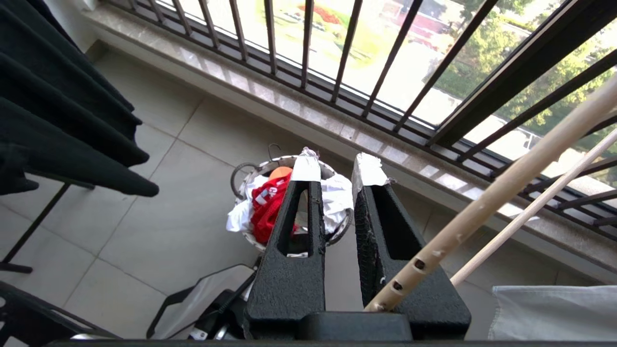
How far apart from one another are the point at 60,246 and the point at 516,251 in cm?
193.7

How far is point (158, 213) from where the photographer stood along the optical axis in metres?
1.37

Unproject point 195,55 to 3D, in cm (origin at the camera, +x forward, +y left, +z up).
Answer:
(125.4, 46.2, 47.6)

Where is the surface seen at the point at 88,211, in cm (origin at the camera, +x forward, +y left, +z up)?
(136.6, 97.4, -16.6)

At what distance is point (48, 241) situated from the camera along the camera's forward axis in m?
1.33

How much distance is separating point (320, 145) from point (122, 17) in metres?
0.99

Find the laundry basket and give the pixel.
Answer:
(241, 175)

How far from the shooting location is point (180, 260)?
1.32 m

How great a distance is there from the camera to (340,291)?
50.93 inches

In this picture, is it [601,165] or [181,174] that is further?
[181,174]

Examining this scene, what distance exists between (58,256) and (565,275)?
212.9 centimetres

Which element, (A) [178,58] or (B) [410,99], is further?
(A) [178,58]

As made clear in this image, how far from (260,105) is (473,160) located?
0.83 metres

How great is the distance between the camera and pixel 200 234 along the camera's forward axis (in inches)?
52.99

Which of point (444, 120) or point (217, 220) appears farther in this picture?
point (217, 220)

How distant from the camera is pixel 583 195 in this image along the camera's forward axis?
3.400ft

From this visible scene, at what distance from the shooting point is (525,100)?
2.639 ft

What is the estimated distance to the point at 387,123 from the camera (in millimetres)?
1138
